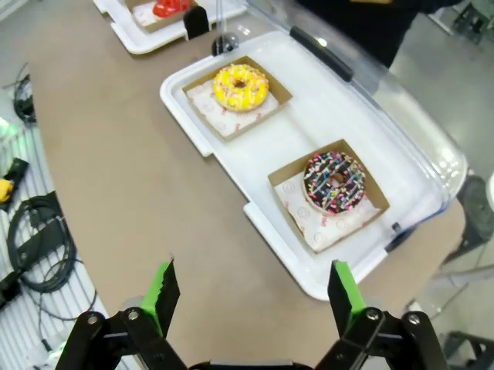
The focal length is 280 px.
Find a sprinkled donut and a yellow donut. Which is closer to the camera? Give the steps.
Sprinkled donut: at (333, 175), depth ≈ 38.6 cm
Yellow donut: at (241, 88), depth ≈ 44.5 cm
Compare the depths: 38.6 < 44.5
Closer: sprinkled donut
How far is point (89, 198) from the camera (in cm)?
41.3
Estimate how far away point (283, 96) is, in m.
0.46
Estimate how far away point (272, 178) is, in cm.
40.2
